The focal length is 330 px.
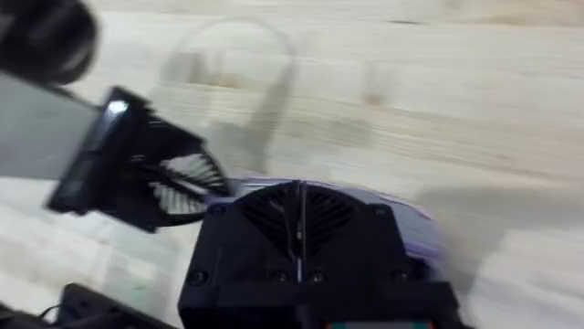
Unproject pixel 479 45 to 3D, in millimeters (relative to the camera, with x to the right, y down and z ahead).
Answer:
(175, -109, 318)

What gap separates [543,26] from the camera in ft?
0.988

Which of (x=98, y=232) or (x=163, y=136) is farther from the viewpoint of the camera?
(x=98, y=232)

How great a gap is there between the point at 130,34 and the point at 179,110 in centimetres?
15.5

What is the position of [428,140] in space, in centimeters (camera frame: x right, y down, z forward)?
(12.8, -1.9, 32.2)

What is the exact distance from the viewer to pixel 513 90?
0.303m

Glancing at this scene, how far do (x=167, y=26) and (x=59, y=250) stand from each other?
0.348m

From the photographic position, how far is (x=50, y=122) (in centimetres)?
21.2

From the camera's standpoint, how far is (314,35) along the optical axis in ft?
1.243

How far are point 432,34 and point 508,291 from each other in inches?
9.74

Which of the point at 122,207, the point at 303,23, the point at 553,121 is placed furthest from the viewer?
the point at 303,23

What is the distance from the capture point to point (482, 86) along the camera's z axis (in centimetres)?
31.2

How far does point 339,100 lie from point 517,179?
0.181 meters

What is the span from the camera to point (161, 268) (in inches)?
16.02

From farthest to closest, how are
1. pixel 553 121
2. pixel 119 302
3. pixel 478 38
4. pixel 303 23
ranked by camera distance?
1. pixel 119 302
2. pixel 303 23
3. pixel 478 38
4. pixel 553 121

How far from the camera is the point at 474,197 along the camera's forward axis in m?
0.302

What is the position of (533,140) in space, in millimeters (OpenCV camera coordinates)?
(208, -17, 292)

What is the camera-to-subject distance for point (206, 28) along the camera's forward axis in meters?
0.434

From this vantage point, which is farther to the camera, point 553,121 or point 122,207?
point 553,121

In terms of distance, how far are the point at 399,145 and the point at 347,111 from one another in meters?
0.065

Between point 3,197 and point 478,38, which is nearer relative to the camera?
point 478,38

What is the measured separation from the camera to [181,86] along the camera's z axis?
434 millimetres

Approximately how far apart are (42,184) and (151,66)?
9.78 inches
